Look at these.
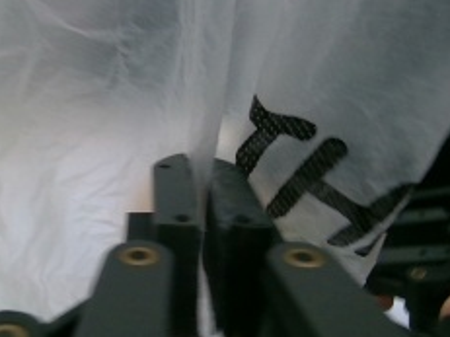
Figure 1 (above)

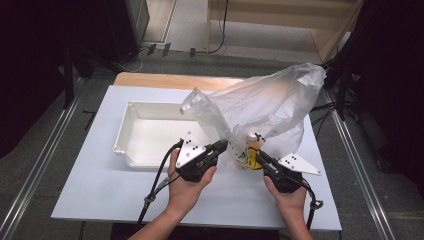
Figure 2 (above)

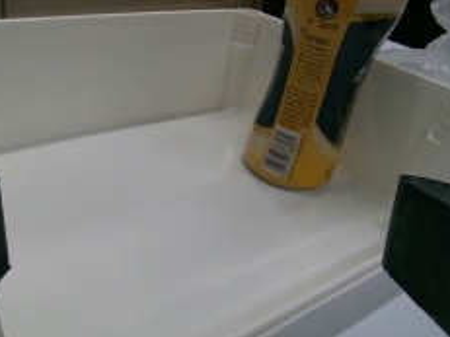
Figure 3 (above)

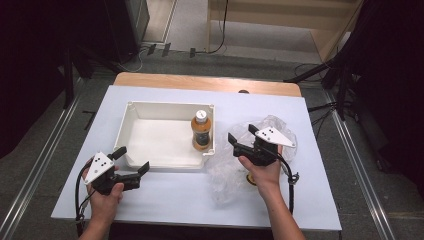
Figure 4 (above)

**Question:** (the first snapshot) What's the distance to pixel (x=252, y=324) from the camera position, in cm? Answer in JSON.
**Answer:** {"estimate_cm": 8.3}

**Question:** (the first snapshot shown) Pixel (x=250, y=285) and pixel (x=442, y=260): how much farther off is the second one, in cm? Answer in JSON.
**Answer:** {"estimate_cm": 11.7}

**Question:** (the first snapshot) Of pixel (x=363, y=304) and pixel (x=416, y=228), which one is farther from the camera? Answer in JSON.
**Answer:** {"estimate": "pixel (x=416, y=228)"}

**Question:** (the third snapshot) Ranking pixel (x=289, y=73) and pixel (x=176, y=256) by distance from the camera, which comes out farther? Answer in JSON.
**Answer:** {"estimate": "pixel (x=289, y=73)"}

